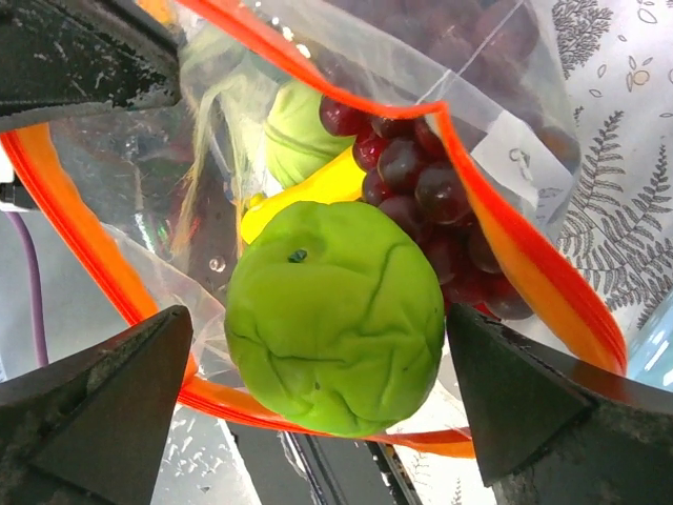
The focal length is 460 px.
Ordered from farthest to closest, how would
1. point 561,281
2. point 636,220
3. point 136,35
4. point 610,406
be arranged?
point 636,220
point 561,281
point 136,35
point 610,406

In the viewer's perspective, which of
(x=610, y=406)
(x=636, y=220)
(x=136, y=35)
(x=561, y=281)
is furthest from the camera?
(x=636, y=220)

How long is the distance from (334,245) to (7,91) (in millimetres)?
82

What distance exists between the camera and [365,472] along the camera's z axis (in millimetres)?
331

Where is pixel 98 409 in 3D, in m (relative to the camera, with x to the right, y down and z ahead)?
(-0.046, 0.031, 0.086)

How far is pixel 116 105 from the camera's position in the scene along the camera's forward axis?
0.105m

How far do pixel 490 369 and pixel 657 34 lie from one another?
0.777 ft

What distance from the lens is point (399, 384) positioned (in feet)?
0.387

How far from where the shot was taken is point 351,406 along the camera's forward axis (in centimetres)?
11.6

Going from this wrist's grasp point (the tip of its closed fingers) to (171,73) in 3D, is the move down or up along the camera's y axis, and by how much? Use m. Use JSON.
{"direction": "up", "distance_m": 0.061}

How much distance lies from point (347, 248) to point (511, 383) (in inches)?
2.00

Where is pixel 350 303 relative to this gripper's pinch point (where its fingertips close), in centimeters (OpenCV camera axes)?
(0.9, -0.7, -3.5)

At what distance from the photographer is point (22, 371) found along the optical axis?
56.2cm

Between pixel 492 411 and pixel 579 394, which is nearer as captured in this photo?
pixel 579 394

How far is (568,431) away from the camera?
0.254ft

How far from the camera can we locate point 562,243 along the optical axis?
268 millimetres

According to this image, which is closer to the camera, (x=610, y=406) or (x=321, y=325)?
(x=610, y=406)

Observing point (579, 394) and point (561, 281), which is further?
point (561, 281)

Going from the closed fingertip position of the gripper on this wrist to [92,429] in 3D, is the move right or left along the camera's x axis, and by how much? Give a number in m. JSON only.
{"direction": "left", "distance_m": 0.040}

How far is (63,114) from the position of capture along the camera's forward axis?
4.06 inches

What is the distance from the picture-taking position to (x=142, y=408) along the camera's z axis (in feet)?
0.351

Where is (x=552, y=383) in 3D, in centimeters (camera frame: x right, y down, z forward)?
(3.9, 2.4, 8.3)

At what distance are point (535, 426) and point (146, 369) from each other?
88 mm

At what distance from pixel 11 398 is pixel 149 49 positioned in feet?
0.241

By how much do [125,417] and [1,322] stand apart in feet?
2.089

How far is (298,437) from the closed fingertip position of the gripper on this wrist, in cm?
24.3

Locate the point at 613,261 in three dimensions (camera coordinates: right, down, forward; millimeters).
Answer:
(154, 5, 256)
